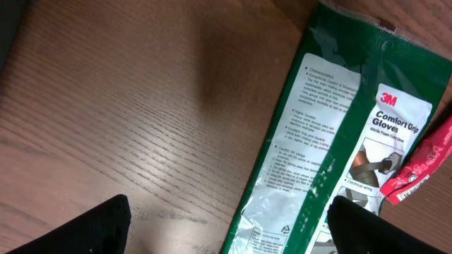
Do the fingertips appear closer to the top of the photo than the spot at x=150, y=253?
Yes.
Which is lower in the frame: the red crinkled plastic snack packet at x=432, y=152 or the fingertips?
The fingertips.
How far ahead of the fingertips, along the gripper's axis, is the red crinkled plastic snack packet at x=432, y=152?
0.101 m.
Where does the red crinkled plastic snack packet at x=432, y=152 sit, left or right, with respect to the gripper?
Right.
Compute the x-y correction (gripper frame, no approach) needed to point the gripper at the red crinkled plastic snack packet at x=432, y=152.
0.182 m right, 0.037 m down.
